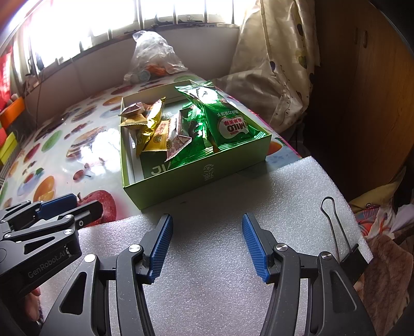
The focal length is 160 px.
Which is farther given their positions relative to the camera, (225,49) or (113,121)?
(225,49)

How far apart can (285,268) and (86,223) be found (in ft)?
0.493

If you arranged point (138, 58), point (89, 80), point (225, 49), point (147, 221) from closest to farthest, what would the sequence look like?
point (147, 221)
point (138, 58)
point (89, 80)
point (225, 49)

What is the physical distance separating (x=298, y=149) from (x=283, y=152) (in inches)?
21.58

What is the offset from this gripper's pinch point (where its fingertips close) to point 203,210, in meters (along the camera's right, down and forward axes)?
(-0.003, -0.006, 0.007)

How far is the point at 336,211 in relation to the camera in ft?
0.374

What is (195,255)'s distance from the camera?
11.0cm

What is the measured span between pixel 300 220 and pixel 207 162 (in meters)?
0.095

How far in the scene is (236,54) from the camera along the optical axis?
1.809ft

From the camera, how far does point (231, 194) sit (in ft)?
0.474

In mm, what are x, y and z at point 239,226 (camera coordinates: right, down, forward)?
(27, 41, 123)

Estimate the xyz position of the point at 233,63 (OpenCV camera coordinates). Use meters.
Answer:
(0.124, -0.508, 0.585)

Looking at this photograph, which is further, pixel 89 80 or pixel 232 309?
pixel 89 80

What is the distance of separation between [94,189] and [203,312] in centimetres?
17.3

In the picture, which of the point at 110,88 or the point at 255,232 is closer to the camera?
the point at 255,232

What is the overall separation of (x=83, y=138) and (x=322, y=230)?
0.390 meters

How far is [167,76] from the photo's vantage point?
0.469 metres

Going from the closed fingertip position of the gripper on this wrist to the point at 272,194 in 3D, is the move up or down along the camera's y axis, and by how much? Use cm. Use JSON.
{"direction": "up", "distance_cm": 1.9}

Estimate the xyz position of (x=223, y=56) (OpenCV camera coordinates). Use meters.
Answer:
(0.077, -0.551, 0.584)

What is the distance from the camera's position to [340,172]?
0.564 m

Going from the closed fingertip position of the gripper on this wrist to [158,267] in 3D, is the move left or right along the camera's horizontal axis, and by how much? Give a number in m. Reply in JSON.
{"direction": "left", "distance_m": 0.027}

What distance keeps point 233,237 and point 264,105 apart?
55.3 centimetres

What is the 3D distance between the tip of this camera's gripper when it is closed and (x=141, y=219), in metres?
0.059

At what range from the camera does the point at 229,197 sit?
0.467ft

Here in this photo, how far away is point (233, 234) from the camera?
120 millimetres

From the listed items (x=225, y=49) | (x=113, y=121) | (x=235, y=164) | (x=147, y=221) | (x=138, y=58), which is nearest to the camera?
(x=147, y=221)

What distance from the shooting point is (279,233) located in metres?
0.113
